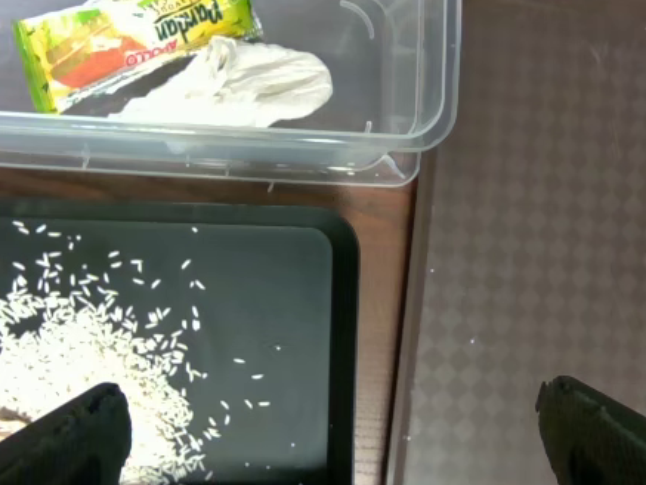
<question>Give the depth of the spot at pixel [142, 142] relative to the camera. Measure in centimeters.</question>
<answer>Its depth is about 26.4 centimeters.</answer>
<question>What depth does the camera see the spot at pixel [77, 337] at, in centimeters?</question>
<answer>I'd estimate 28.6 centimeters.</answer>
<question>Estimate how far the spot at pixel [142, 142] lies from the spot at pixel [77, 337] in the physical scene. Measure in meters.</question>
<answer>I get 0.122 meters.</answer>
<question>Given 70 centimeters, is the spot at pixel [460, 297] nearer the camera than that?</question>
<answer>yes</answer>
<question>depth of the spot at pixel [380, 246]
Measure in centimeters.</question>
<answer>Around 30.7 centimeters.</answer>
